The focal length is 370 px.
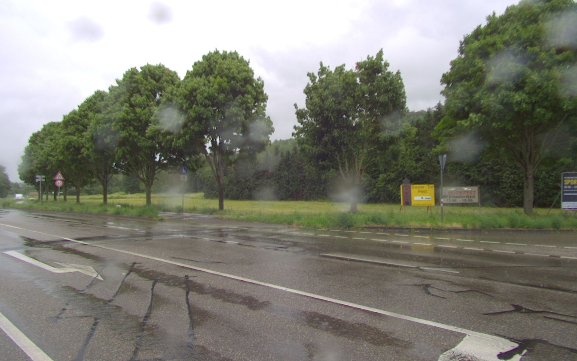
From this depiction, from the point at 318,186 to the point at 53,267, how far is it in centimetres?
3669

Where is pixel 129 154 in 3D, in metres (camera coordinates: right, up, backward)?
(-14.99, 2.41, -33.82)

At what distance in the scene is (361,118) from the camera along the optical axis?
20.5 meters

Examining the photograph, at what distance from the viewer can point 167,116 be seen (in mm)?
24110

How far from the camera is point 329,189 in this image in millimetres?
54640

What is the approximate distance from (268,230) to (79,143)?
25.7 meters

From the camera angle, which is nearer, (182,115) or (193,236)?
(193,236)

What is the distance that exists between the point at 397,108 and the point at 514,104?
5.56 m

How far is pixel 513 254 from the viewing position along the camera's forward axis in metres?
9.38

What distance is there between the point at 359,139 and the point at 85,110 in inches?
1150

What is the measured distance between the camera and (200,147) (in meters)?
27.0

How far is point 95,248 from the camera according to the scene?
924cm

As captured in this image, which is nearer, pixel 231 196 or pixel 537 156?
pixel 537 156

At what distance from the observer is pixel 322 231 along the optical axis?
1648 cm

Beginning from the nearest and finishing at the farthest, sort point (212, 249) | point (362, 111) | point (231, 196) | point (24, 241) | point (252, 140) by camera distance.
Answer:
point (212, 249) < point (24, 241) < point (362, 111) < point (252, 140) < point (231, 196)

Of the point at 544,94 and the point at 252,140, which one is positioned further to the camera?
the point at 252,140

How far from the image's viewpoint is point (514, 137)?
22115mm

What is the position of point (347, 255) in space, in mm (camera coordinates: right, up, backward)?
(3397, -4286, -21671)

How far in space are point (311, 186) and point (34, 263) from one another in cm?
5050

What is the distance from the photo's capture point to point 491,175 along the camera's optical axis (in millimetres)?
40093

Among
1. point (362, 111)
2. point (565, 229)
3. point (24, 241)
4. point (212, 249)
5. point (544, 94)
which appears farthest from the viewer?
point (362, 111)

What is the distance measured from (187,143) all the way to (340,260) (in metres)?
11.8

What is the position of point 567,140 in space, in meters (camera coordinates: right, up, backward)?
(17.12, 2.39, -23.87)
